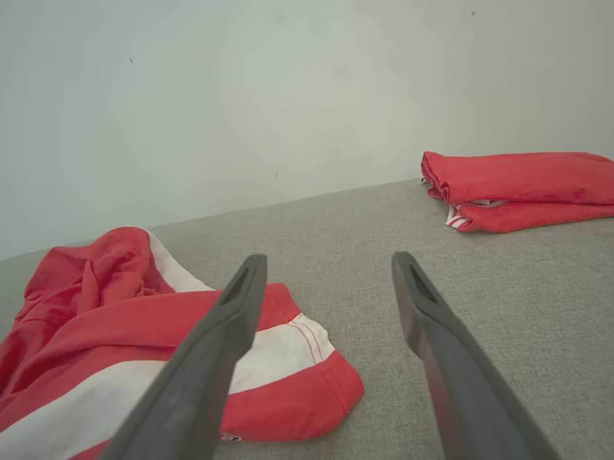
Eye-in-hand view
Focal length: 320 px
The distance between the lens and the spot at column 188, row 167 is 65.9 cm.
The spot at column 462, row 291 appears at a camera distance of 22.4 cm.
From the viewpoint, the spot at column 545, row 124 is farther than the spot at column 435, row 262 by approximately 30.6 cm.
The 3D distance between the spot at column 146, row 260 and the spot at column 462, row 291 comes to 27.6 cm.
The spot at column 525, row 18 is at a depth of 49.8 cm.
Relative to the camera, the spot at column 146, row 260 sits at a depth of 30.3 cm.
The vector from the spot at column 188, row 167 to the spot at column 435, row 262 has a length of 54.6 cm.
